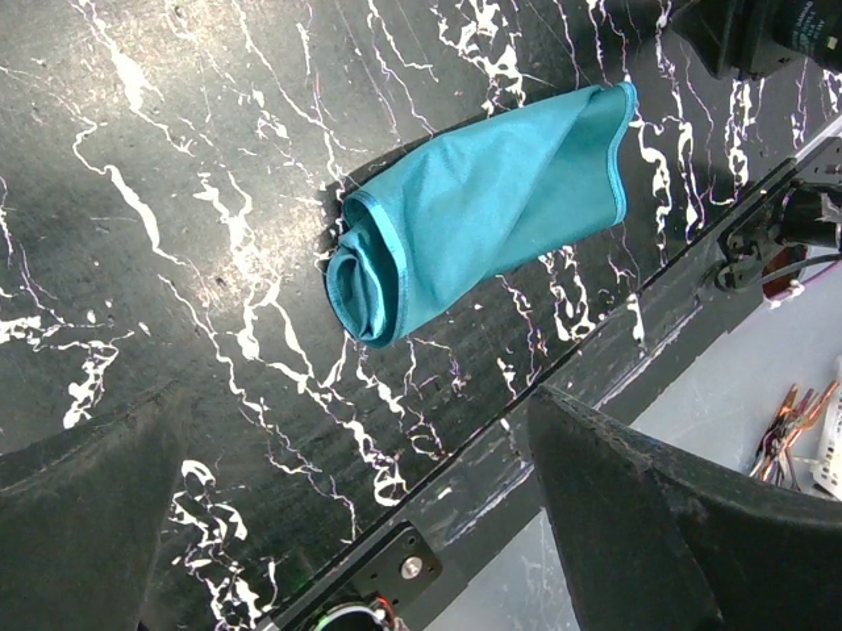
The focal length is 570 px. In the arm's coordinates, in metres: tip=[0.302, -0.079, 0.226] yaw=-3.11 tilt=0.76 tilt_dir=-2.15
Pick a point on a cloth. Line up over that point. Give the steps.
Cloth: pixel (504, 189)
Spot straight below the gripper: (185, 262)
Gap right in the picture ≈ 0.209 m
Gap up in the picture ≈ 0.038 m
Picture right, in the arm's axes = (cos(yaw), sin(yaw)) = (cos(-3.11), sin(-3.11)) = (-1.000, -0.032)
Picture up, in the arm's axes = (-sin(yaw), cos(yaw)) = (0.032, -1.000)
Move = gap right × picture right + gap up × picture up = 0.209 × (-1.000, -0.032) + 0.038 × (0.032, -1.000) = (-0.208, -0.045) m
New position = tip + move = (0.302, -0.079) + (-0.208, -0.045) = (0.094, -0.124) m
Length of the move = √((-0.208)² + (-0.045)²) = 0.213 m
Lined up to begin with (within 0.02 m)? 0.213 ≥ 0.02, so no
